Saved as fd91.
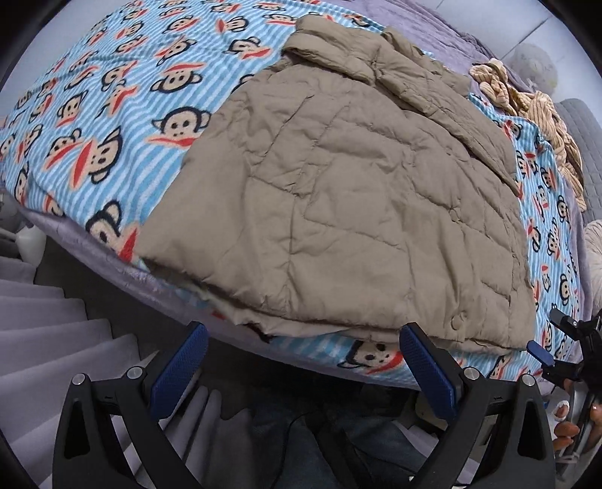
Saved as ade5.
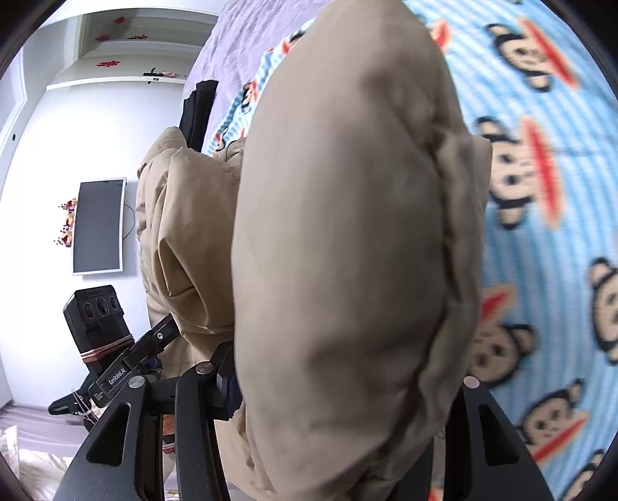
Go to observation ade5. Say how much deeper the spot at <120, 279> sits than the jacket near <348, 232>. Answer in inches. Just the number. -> 52.3
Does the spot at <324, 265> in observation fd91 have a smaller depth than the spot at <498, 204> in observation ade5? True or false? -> false
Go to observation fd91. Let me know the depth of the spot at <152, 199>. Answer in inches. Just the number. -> 6.7
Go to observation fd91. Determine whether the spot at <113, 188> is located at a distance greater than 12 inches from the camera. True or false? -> false
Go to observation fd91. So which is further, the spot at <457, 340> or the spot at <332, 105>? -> spot at <332, 105>
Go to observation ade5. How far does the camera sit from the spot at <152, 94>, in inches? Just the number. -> 56.7
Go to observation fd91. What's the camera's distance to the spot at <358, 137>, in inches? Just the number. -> 8.4
